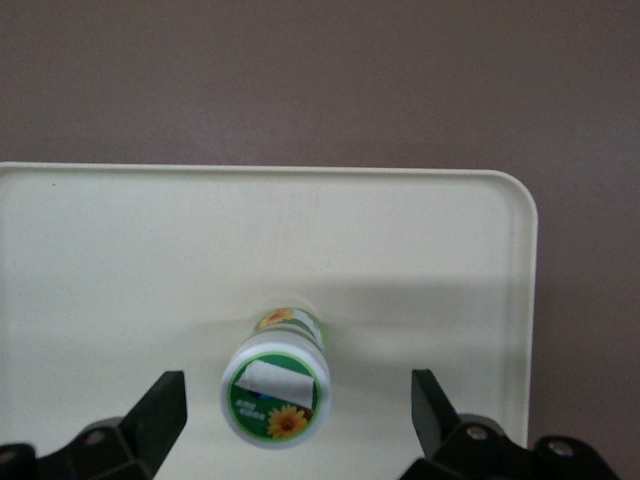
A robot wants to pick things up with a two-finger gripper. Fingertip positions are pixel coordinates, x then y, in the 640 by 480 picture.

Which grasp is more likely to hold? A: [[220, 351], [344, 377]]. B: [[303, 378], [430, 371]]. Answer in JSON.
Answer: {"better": "A", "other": "finger_hits_object"}

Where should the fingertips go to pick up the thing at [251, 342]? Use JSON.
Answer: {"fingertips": [[214, 356], [346, 389]]}

